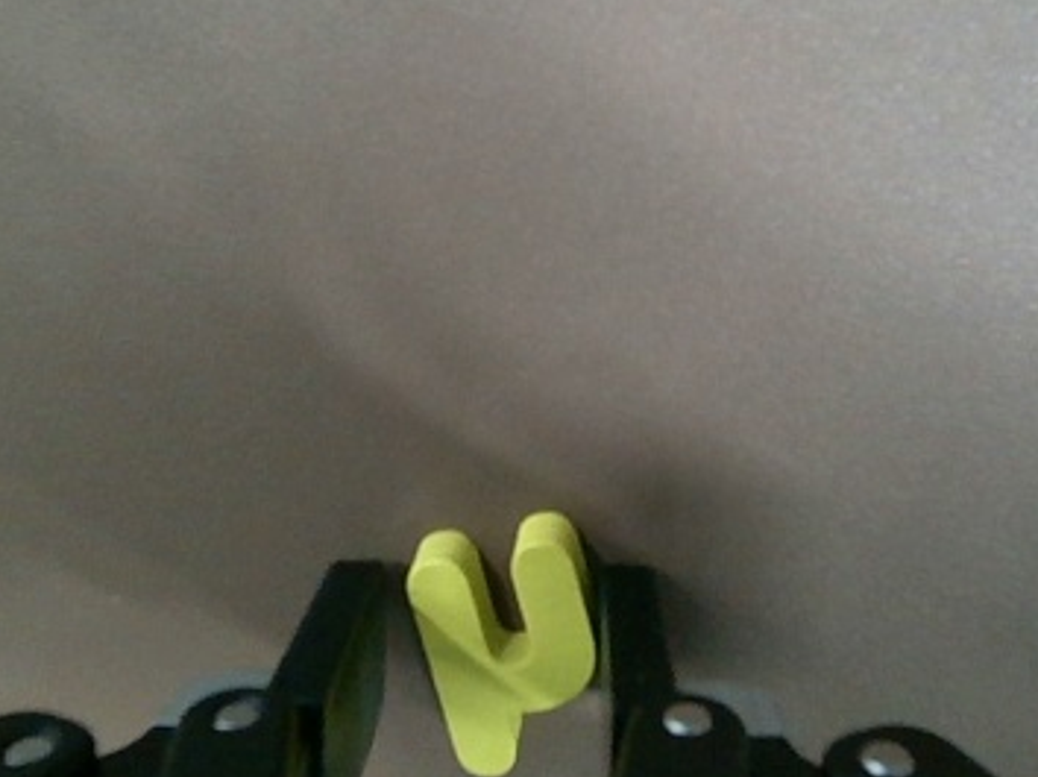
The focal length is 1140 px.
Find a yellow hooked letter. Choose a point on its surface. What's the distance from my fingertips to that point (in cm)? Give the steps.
Where the fingertips would meet: pixel (489, 665), depth ≈ 16.4 cm
Yellow hooked letter: pixel (494, 637), depth ≈ 15.3 cm
Forward = object depth - fingertip depth = 15.3 - 16.4 = -1.1 cm
Right of the fingertips ≈ 0.1 cm
Down from the fingertips ≈ -0.8 cm
Straight-line distance = √(forward² + right² + down²) = √((-1.1)² + 0.1² + (-0.8)²) = 1.4 cm
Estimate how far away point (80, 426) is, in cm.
15.6
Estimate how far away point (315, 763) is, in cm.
12.8
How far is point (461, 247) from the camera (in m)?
0.15
